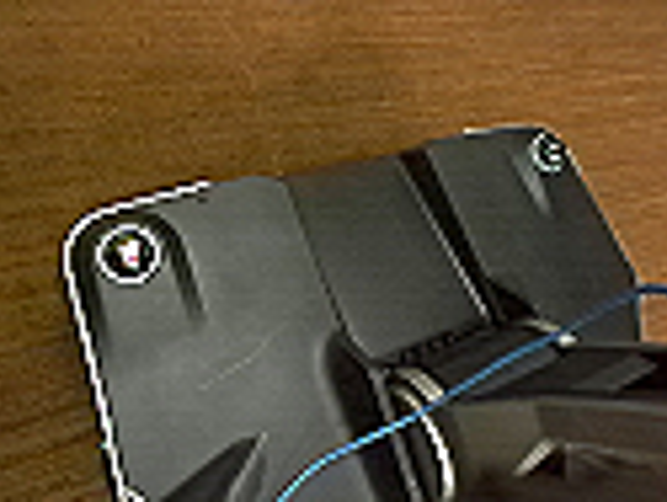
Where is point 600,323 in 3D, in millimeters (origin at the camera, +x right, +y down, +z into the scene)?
(322, 87, 583)

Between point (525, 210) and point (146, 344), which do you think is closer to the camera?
point (146, 344)

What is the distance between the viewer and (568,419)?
304mm

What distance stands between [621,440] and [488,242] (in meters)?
0.326

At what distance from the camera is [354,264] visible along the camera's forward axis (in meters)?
0.554

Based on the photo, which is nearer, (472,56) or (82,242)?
(82,242)

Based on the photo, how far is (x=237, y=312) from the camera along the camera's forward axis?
463 mm

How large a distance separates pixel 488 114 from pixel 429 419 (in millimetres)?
668

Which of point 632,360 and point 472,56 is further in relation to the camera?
point 472,56

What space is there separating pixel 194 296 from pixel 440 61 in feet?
2.353

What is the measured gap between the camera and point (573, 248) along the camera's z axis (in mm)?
622

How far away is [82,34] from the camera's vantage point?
2.586 ft

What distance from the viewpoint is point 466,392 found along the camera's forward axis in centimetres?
38.7

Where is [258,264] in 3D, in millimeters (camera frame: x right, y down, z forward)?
(-75, 13, 486)

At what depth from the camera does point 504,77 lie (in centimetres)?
97.2

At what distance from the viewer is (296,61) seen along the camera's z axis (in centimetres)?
85.1

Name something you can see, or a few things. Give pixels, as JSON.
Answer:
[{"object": "thin blue cable", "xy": [482, 371]}]

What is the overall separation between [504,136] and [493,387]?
386mm
